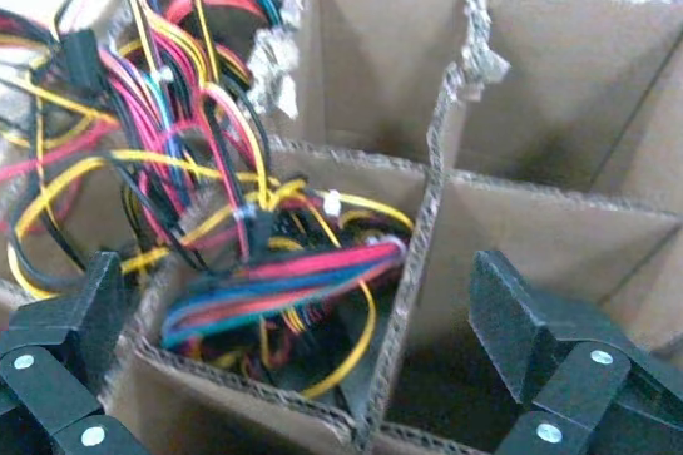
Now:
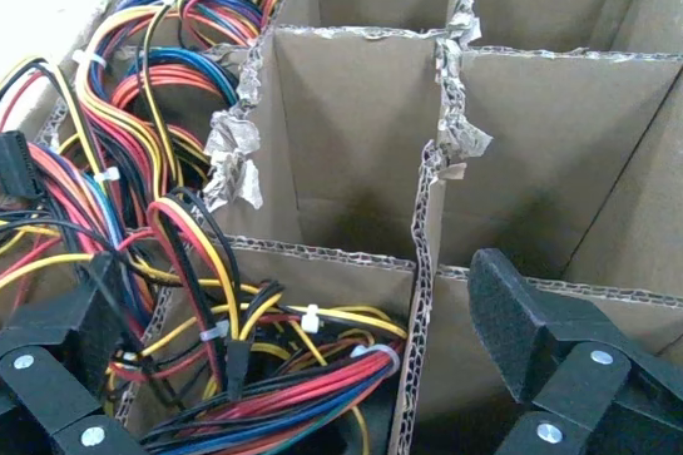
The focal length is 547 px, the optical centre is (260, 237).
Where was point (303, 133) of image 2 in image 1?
[338, 63]
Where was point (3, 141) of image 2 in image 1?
[75, 37]
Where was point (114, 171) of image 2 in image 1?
[169, 71]
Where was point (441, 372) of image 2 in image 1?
[439, 283]
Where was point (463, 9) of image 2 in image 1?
out of view
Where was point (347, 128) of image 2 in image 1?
[379, 60]
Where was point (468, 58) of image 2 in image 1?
out of view
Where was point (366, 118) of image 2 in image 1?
[398, 50]
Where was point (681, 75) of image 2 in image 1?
out of view
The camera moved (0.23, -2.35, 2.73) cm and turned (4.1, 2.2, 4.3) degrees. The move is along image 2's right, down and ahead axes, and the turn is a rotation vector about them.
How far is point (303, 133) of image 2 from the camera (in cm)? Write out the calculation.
Same point in image 1: (338, 63)
Lens distortion: small
Without the rotation = (338, 63) rotated by (-4.1, -2.2, -4.3) degrees = (304, 101)
Disparity in y = 101 - 133 = -32 px
Pixels from centre = 101 - 237 = -136 px
Depth = (focal length * move down - pixels from centre * move ahead) / disparity = (547 * (-2.35) - (-136) * 2.73) / (-32) = (-1285.45 - (-371.28)) / (-32) = -914.17 / (-32) = 28.6 cm
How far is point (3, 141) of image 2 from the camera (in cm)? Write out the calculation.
Same point in image 1: (75, 37)
Lens distortion: small
Without the rotation = (75, 37) rotated by (-4.1, -2.2, -4.3) degrees = (43, 93)
Disparity in y = 93 - 141 = -48 px
Pixels from centre = 93 - 237 = -144 px
Depth = (focal length * move down - pixels from centre * move ahead) / disparity = (547 * (-2.35) - (-144) * 2.73) / (-48) = (-1285.45 - (-393.12)) / (-48) = -892.33 / (-48) = 18.6 cm
